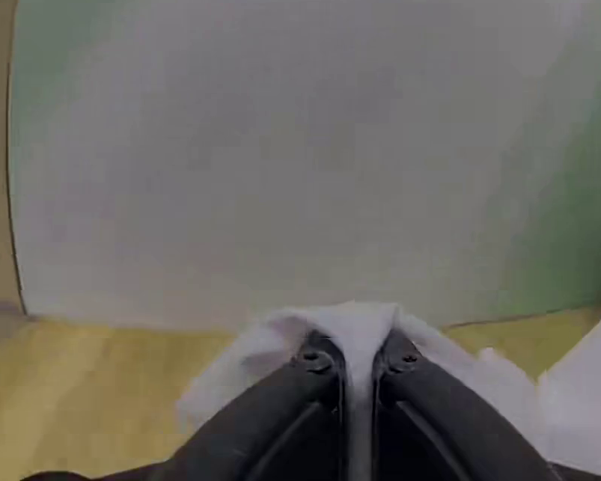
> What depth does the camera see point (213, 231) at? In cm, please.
It's about 51.9 centimeters away.
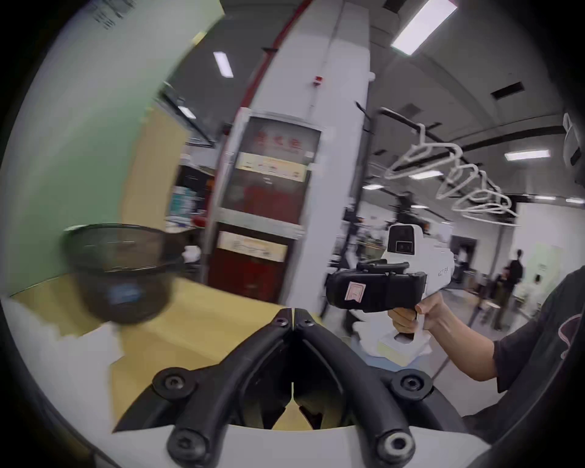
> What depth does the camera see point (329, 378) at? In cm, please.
It's about 5.2 centimeters away.
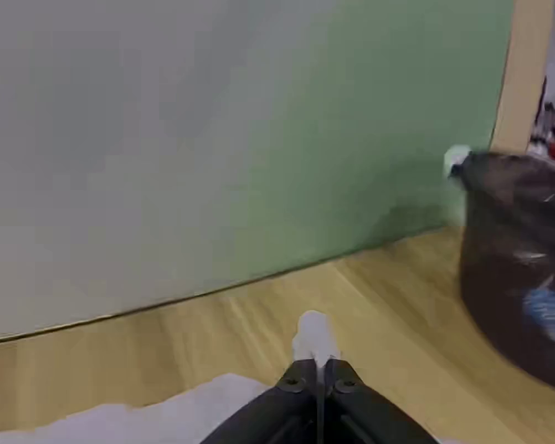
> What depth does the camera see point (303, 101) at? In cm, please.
It's about 30.8 centimeters away.
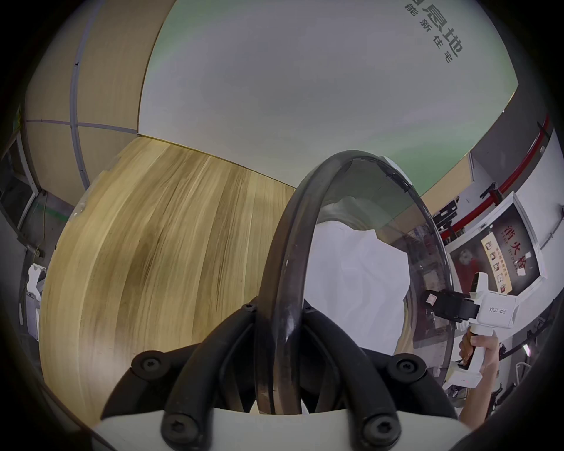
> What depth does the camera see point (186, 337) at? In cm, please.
It's about 21.0 centimeters away.
